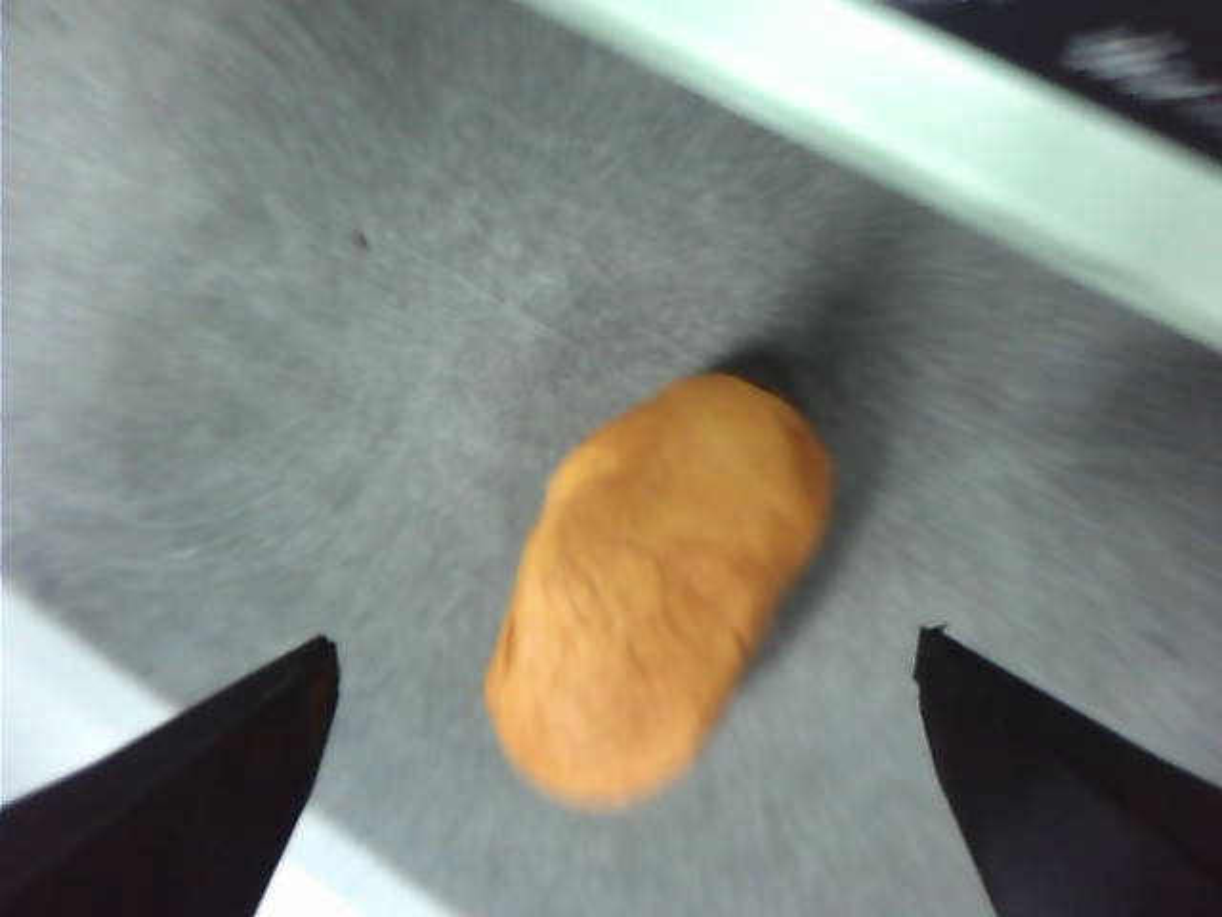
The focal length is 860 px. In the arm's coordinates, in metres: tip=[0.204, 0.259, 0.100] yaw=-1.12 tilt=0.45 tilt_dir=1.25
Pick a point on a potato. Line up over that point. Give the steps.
Potato: pixel (659, 583)
Spot straight below the gripper: (689, 610)
Error right in the image ≈ -0.005 m
Error up in the image ≈ 0.005 m
Image right, in the arm's axes = (cos(yaw), sin(yaw)) = (cos(-1.12), sin(-1.12)) = (0.436, -0.900)
Image up, in the arm's axes = (-sin(yaw), cos(yaw)) = (0.900, 0.436)
Move = error right × image right + error up × image up = -0.005 × (0.436, -0.900) + 0.005 × (0.900, 0.436) = (0.002, 0.007) m
Goal = tip + move = (0.204, 0.259) + (0.002, 0.007) = (0.206, 0.266) m
Distance to move = √(0.002² + 0.007²) = 0.007 m
Lined up before the move (within 0.02 m)? 0.007 < 0.02, so yes
